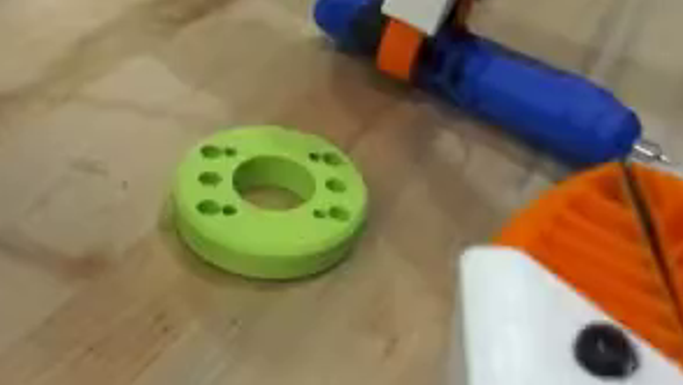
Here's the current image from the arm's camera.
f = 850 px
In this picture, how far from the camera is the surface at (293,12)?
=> Roughly 0.552 m
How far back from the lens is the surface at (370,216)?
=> Roughly 0.417 m
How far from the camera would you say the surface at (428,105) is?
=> Roughly 0.497 m
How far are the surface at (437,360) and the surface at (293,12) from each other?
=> Roughly 0.280 m
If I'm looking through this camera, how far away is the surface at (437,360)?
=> Roughly 0.358 m
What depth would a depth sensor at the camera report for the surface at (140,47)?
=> Roughly 0.496 m
